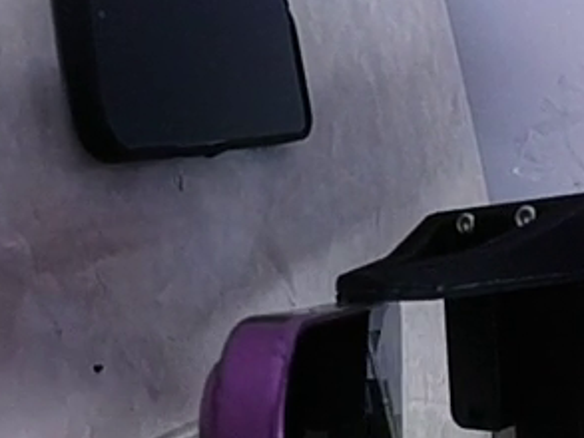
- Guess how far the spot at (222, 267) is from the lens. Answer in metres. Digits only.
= 0.264
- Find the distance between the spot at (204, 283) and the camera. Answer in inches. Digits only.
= 9.9
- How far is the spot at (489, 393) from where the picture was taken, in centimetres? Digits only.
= 21.1
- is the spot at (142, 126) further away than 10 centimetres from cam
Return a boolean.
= True
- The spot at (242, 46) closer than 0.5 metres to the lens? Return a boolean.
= True
